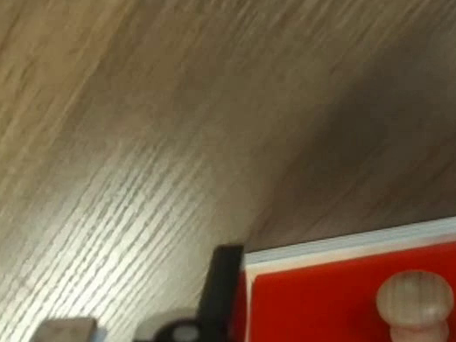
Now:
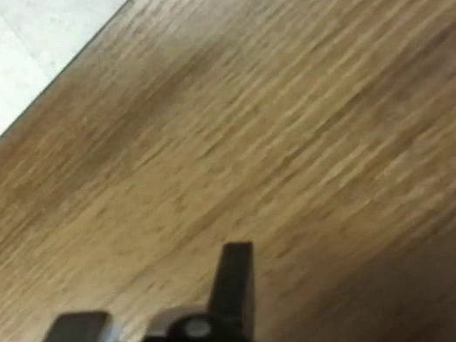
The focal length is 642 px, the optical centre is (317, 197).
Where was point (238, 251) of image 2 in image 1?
on the gripper
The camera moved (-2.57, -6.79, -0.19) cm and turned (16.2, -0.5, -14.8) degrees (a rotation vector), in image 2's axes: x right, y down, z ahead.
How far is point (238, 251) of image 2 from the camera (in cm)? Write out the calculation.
In image 1: it moves with the camera, so can't triangulate
Depth ≈ 15.2 cm
